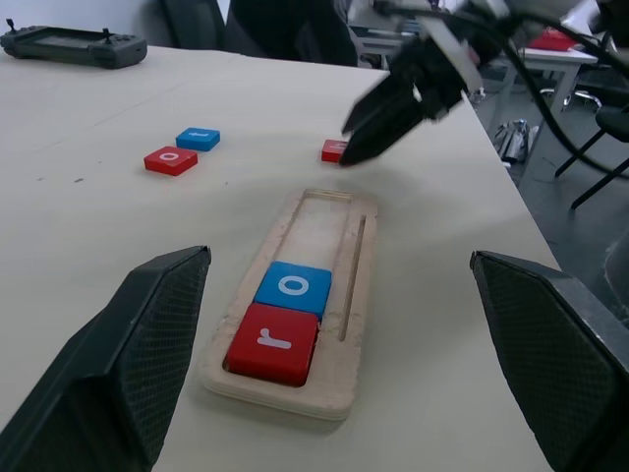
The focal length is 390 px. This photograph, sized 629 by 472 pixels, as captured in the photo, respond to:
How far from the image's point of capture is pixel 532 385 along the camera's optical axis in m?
0.08

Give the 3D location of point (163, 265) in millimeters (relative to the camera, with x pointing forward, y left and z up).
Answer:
(78, 31, -6)

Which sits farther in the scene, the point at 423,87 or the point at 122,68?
the point at 122,68

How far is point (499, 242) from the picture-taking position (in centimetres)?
26.4

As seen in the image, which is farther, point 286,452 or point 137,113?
point 137,113

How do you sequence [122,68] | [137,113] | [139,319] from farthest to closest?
[122,68] → [137,113] → [139,319]

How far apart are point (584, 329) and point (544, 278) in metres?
0.01

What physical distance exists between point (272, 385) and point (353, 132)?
21.9 cm

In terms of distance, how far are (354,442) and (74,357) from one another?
115mm

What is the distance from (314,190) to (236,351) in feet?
0.54

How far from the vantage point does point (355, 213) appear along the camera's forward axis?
0.899 ft

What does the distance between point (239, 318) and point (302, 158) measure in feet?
0.70

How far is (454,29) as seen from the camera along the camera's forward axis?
24.6cm

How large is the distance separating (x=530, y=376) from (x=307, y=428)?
9.4 cm

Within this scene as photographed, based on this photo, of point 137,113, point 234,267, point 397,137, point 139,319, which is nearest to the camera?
point 139,319

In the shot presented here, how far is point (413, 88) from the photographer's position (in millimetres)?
275

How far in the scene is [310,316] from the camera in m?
0.17

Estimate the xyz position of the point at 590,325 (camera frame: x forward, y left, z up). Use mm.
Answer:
(63, -45, -14)

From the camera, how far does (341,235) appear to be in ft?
0.81

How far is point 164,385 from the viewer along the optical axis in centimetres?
7.2

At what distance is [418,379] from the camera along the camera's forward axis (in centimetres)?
16.6

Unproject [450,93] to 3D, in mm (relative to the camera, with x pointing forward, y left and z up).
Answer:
(271, -96, 102)
